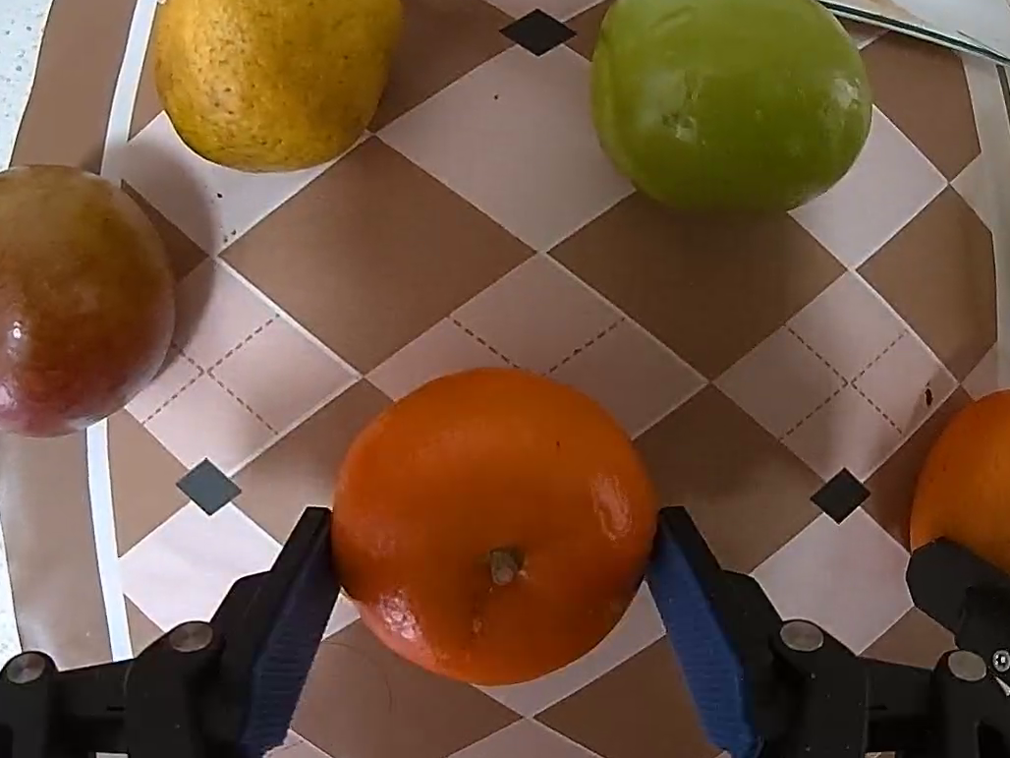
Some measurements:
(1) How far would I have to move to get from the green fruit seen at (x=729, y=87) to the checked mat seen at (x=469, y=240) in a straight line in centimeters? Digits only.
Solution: 7.1
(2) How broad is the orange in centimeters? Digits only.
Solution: 5.7
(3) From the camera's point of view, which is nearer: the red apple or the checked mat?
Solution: red apple
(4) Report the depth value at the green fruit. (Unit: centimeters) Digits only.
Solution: 9.0
